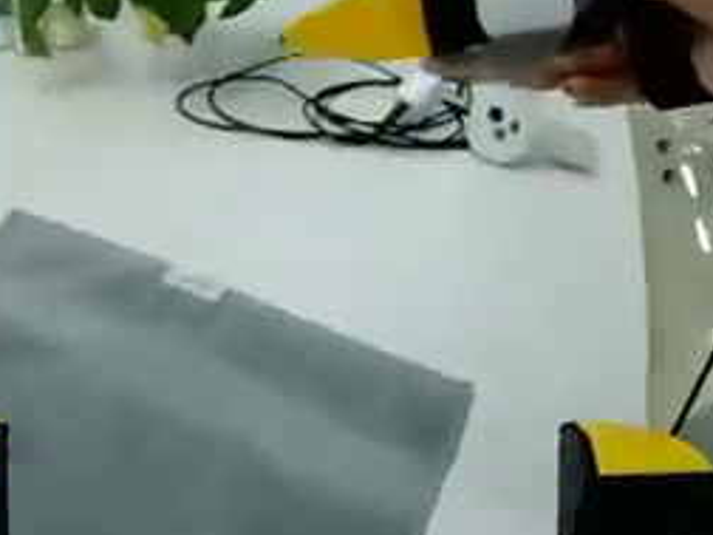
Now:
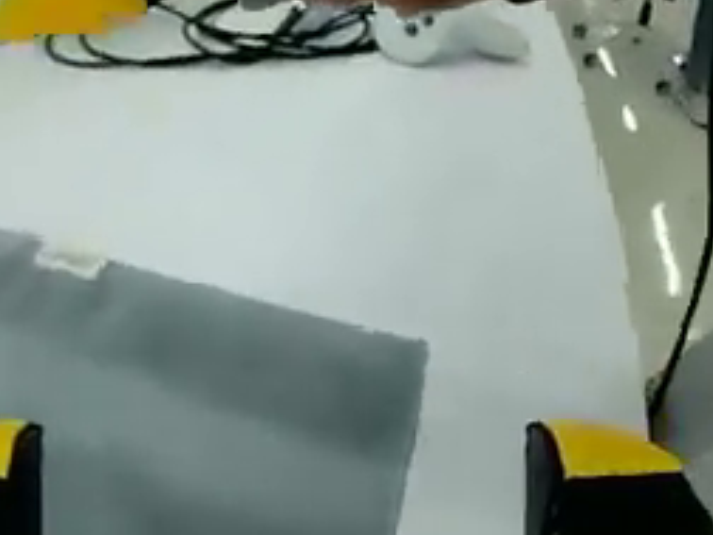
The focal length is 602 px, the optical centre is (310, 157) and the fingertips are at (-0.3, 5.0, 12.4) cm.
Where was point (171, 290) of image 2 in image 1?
[276, 317]
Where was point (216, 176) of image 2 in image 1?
[323, 235]
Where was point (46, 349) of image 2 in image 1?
[168, 348]
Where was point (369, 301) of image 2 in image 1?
[434, 347]
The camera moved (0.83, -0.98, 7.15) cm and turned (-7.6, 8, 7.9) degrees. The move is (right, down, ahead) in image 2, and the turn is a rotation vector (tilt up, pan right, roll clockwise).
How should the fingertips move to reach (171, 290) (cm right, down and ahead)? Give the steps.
In image 1: (276, 317)
Lens distortion: small
Corrected for the turn = (276, 317) rotated by (7.6, -8, -7.9) degrees = (209, 245)
Shift in y = 245 - 290 = -45 px
Pixels from centre = 245 - 157 = 88 px
Depth = (focal length · move down - pixels from centre · move ahead) / shift = (602 · (-0.98) - 88 · 7.15) / (-45) = (-589.96 - 629.2) / (-45) = -1219.16 / (-45) = 27.1 cm
Right of the camera ≈ -6.5 cm
Down from the camera ≈ 6.2 cm
Offset = (right, down, depth) - fingertips = (-6.5, 6.2, 27.1) - (-0.3, 5.0, 12.4) = (-6.2, 1.2, 14.7) cm
Between the fingers? no
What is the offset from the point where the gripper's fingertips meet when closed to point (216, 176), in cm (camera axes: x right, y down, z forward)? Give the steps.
In image 1: (323, 235)
Lens distortion: small
Corrected for the turn = (323, 235) rotated by (7.6, -8, -7.9) degrees = (244, 158)
Shift in x = 244 - 216 = 28 px
Pixels from centre = 244 - 310 = -66 px
Depth = (focal length · move right - pixels from centre · move ahead) / shift = (602 · 0.83 - (-66) · 7.15) / 28 = (499.66 - (-471.9)) / 28 = 971.56 / 28 = 34.7 cm
Right of the camera = (x - centre x) · depth / focal length = (216 - 310) · 34.7 / 602 = -5.4 cm
Down from the camera = (y - centre y) · depth / focal length = (176 - 157) · 34.7 / 602 = 1.1 cm
Offset = (right, down, depth) - fingertips = (-5.4, 1.1, 34.7) - (-0.3, 5.0, 12.4) = (-5.1, -3.9, 22.3) cm
Between the fingers? no
